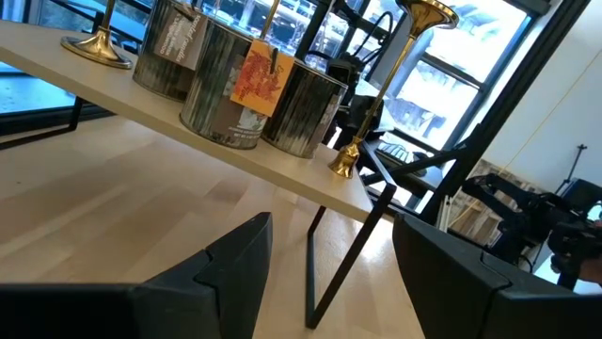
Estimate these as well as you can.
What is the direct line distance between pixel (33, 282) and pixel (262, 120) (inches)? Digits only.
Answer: 8.9
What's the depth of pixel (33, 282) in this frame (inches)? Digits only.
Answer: 9.4
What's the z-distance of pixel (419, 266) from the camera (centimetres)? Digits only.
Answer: 8.6
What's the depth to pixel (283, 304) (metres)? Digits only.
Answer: 0.342
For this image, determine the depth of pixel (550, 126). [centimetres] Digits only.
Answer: 303.5
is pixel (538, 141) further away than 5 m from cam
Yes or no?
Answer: no
